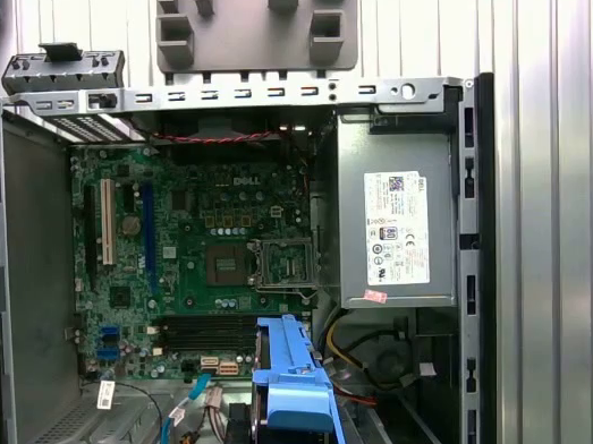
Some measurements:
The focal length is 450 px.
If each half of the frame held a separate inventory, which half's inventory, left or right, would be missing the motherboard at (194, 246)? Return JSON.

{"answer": "right"}

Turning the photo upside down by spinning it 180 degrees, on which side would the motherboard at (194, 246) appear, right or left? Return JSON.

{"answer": "right"}

